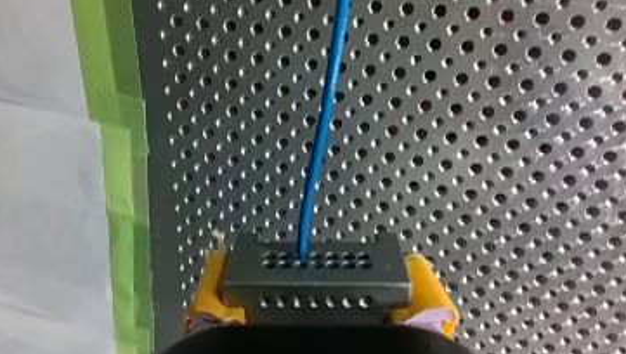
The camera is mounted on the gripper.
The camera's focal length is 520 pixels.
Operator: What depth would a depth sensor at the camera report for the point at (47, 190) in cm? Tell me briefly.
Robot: 48 centimetres.
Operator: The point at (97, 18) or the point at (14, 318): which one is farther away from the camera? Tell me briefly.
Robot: The farther one is the point at (14, 318).
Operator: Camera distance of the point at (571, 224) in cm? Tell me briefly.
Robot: 37 centimetres or so.
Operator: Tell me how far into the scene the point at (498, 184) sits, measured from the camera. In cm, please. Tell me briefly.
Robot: I'd estimate 37 centimetres.
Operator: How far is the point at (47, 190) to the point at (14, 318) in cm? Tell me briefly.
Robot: approx 19 centimetres
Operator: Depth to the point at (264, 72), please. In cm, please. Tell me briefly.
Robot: Looks like 37 centimetres.
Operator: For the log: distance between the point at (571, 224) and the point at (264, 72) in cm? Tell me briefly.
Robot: Just about 24 centimetres.
